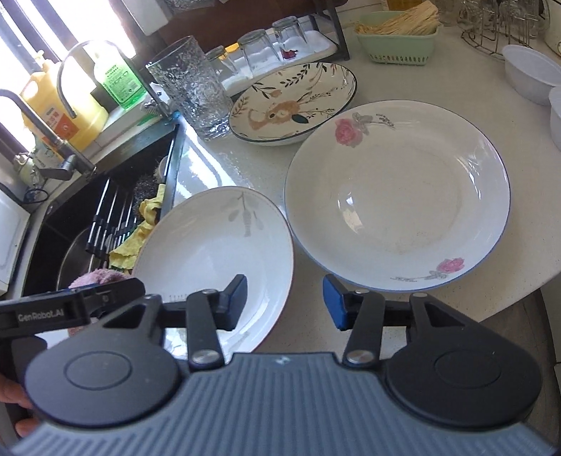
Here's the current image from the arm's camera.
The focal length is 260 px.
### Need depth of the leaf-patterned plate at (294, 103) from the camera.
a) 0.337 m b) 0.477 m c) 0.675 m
a

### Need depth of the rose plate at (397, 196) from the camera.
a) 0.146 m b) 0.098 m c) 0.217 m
c

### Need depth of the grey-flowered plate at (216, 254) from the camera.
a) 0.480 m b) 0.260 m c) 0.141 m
b

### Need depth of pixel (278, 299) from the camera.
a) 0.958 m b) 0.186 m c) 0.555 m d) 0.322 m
b

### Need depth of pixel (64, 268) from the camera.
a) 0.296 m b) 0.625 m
b

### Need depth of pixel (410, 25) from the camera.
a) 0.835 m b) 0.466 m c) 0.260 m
c

